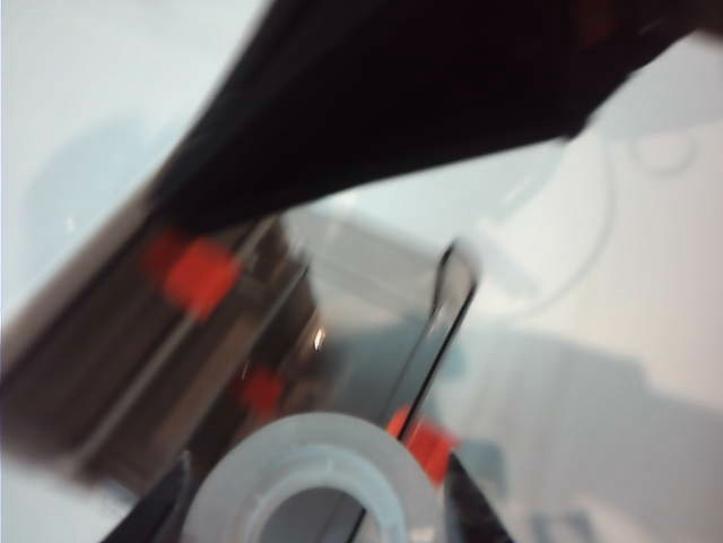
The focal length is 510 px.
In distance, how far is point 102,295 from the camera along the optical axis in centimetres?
14.2

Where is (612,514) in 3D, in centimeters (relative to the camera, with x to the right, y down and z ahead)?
(10.7, 10.7, 22.9)

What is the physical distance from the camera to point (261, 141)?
0.100 m

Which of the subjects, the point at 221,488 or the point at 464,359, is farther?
the point at 464,359

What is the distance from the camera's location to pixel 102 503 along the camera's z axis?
24.0 cm

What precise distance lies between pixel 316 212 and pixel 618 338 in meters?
0.190

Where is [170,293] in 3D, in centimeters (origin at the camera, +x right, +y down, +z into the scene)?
(-6.2, 0.6, 15.9)

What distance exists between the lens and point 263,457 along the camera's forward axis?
0.312 ft

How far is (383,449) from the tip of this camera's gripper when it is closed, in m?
0.014

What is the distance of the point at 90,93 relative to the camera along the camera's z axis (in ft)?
1.314

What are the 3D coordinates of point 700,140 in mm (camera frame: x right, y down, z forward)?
(223, -89, 348)

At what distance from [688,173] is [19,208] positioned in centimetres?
43.8

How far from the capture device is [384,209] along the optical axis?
328mm

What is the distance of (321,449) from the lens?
98 mm

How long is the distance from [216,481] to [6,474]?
0.227 meters

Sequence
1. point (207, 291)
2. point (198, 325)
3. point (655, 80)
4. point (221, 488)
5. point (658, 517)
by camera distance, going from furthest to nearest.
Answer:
point (655, 80), point (658, 517), point (198, 325), point (207, 291), point (221, 488)

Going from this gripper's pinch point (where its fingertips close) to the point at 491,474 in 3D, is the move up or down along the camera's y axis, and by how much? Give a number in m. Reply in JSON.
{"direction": "down", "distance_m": 0.056}

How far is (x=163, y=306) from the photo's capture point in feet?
0.537

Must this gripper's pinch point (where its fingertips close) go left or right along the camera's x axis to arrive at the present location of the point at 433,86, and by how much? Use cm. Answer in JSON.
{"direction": "right", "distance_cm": 2.1}

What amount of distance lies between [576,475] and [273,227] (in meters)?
0.177

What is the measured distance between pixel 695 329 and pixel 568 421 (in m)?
0.090

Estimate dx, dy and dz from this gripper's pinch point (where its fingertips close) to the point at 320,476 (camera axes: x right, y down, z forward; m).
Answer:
(-0.001, 0.002, 0.007)

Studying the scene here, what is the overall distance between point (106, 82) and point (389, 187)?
9.81 inches

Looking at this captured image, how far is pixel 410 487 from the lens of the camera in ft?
0.324

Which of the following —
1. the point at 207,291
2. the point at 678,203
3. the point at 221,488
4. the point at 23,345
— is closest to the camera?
the point at 221,488

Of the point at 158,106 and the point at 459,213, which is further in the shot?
the point at 158,106

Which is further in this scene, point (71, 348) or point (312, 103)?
point (71, 348)
